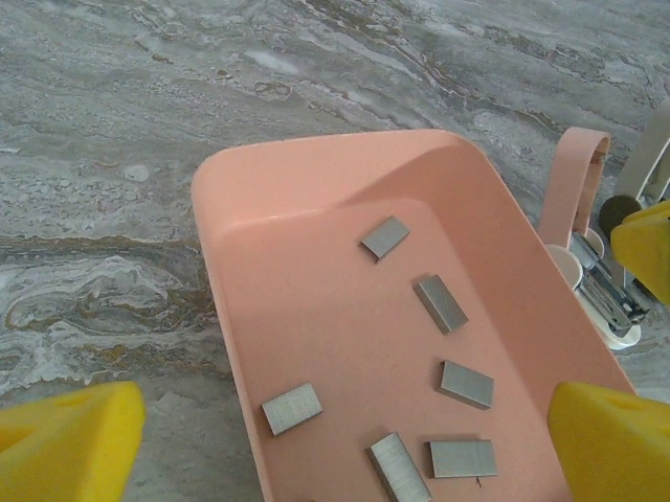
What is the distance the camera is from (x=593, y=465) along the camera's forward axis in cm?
7.8

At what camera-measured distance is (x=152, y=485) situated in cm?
13.2

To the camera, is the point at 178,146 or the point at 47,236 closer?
the point at 47,236

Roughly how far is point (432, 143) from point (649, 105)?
280 mm

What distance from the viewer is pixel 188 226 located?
182 millimetres

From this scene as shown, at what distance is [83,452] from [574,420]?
0.312 ft

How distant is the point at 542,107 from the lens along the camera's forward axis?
30.4 centimetres

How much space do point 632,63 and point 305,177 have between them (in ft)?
1.250

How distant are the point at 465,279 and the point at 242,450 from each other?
0.126 m

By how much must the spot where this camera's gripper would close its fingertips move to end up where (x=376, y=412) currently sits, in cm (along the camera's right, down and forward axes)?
(1.3, 2.8, 6.8)

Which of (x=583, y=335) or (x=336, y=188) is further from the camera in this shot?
(x=336, y=188)

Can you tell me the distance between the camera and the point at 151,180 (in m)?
0.189

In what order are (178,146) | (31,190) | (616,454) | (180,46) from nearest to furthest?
(616,454) → (31,190) → (178,146) → (180,46)

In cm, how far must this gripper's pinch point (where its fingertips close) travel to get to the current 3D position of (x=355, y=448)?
7.1

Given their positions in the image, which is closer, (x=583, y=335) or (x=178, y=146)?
(x=583, y=335)

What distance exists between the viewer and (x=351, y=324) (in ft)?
0.579

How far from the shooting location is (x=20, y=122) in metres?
0.187

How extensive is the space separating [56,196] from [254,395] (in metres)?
0.120

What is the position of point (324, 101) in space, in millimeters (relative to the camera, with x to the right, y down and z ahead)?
(-10, -90, 245)

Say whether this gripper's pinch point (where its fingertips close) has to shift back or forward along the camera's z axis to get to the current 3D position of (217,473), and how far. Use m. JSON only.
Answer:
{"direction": "forward", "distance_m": 0.046}

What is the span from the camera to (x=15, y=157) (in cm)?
17.7

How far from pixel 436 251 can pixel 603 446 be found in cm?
13.8

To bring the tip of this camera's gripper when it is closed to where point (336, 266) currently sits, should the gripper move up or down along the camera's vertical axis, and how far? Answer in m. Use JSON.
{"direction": "up", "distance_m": 0.028}

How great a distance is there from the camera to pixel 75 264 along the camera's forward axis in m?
0.161

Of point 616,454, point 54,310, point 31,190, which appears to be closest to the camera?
point 616,454

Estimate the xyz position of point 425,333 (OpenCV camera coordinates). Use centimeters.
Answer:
(3.8, 3.6, 18.3)

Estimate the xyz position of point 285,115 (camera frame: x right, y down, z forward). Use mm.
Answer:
(-31, -77, 232)
